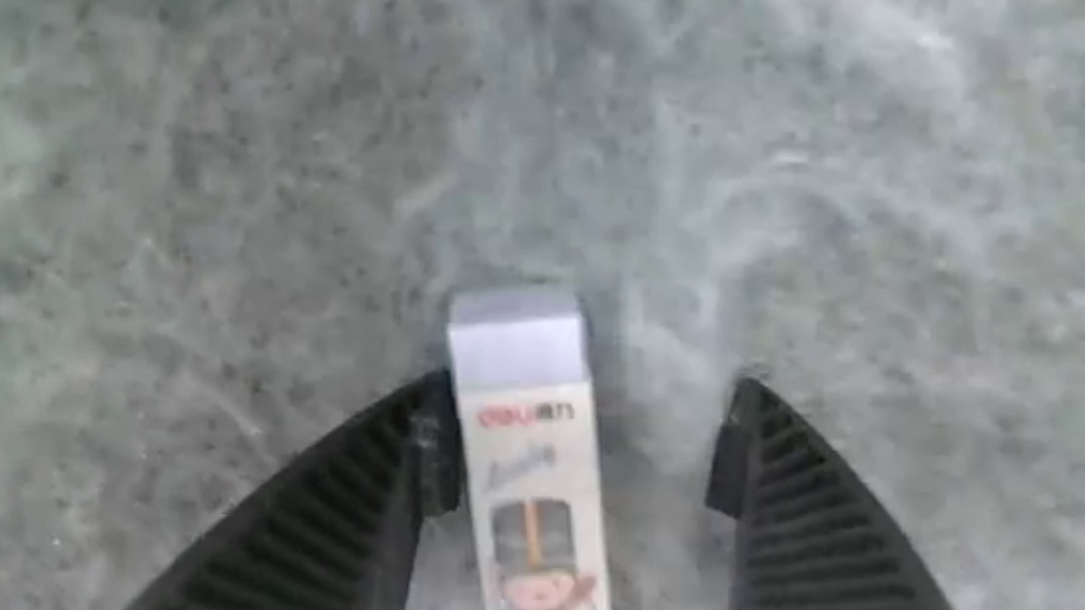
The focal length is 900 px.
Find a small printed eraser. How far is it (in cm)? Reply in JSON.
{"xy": [521, 459], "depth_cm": 11.0}
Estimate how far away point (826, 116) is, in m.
0.12
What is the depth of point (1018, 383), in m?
0.12
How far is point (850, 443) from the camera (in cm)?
12.7
